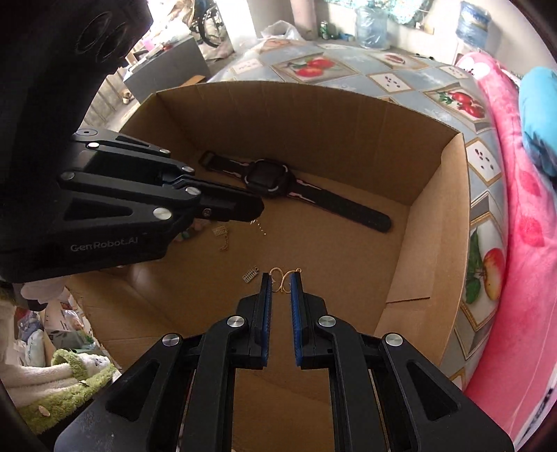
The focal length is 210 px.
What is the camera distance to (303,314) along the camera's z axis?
3.43 inches

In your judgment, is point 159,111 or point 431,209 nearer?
point 431,209

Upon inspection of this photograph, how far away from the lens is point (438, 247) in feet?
0.369

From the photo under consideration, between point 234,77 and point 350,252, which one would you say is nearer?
point 350,252

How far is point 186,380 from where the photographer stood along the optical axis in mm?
56

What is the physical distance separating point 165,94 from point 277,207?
0.628ft

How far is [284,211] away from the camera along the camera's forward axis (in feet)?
0.751

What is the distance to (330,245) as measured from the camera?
0.209 meters

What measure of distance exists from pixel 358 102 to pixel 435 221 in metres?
0.106

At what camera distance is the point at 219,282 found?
0.211 m

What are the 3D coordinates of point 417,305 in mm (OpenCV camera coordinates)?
(86, 48, 113)

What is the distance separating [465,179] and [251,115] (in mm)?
191

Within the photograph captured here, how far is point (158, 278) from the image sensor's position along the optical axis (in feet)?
0.721

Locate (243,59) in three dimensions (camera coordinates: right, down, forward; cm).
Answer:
(-10.1, -42.1, 39.3)

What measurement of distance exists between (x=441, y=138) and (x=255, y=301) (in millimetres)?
171

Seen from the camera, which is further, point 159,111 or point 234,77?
point 234,77

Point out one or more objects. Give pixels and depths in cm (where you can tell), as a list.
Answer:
- open cardboard box (313, 115): 16.5 cm
- gold wire ornament (283, 278)
- black watch (266, 179): 22.4 cm
- thin chain (260, 229)

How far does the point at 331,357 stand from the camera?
0.219 ft
